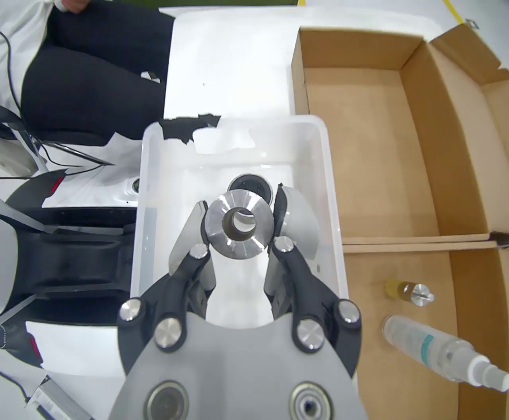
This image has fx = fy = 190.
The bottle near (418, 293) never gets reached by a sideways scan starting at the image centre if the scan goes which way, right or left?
left
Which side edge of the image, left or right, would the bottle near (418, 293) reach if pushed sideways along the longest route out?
left
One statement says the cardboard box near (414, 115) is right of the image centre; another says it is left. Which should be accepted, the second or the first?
the first
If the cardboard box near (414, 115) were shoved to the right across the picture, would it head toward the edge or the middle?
the edge
